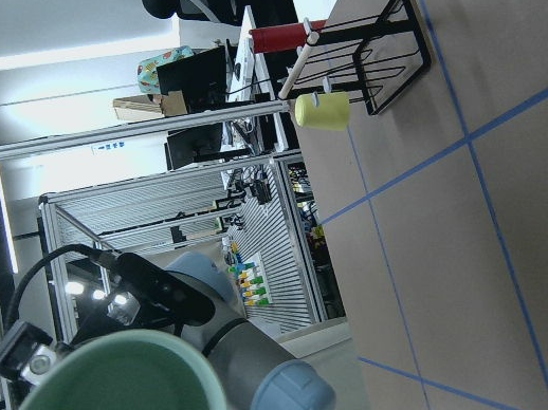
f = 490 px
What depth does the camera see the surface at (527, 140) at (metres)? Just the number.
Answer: 0.593
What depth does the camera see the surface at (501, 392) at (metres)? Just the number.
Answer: 0.781
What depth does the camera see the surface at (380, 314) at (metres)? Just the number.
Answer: 1.236
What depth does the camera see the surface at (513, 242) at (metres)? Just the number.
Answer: 0.665
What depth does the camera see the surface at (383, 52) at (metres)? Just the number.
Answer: 0.889
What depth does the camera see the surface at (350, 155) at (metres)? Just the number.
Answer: 1.176
